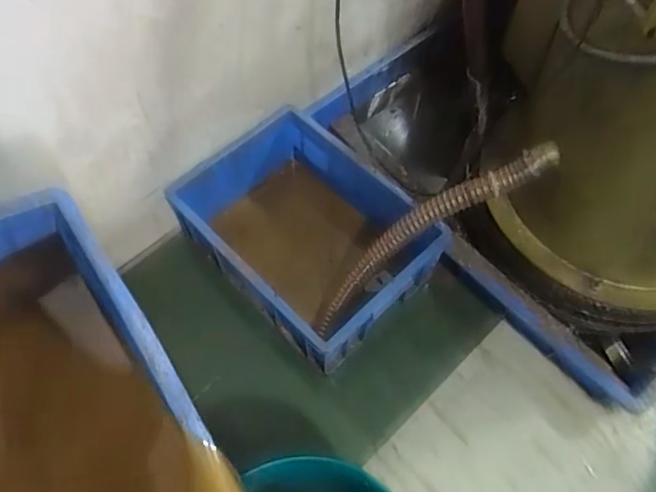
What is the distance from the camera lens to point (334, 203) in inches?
49.66

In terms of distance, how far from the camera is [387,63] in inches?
55.26

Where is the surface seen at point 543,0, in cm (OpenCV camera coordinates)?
(41.0, -46.7, 103.7)

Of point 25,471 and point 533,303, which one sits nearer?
point 25,471

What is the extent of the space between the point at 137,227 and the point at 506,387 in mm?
804

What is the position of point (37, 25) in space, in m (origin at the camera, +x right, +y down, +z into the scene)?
(-0.411, -0.313, 0.773)

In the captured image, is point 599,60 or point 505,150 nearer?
point 599,60

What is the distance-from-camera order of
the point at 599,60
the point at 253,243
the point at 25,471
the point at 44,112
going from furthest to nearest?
the point at 253,243
the point at 44,112
the point at 599,60
the point at 25,471

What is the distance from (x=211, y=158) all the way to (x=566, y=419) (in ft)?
2.87

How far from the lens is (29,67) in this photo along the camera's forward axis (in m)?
0.81

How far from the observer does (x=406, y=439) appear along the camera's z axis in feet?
3.44

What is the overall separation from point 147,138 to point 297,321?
1.452 feet

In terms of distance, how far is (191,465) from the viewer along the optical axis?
558 millimetres

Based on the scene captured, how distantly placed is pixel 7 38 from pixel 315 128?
593mm

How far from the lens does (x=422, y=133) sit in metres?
1.93

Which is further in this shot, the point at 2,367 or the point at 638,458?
the point at 638,458

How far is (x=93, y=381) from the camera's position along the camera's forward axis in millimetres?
554

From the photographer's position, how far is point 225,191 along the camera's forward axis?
120.6 cm

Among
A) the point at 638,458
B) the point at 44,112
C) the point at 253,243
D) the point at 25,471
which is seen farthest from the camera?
the point at 253,243

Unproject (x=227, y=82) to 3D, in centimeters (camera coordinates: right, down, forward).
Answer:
(-19.5, -31.7, 105.9)

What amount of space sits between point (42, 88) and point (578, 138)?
2.816 feet

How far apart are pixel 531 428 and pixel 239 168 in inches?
31.33

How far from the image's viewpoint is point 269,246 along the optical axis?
48.30 inches
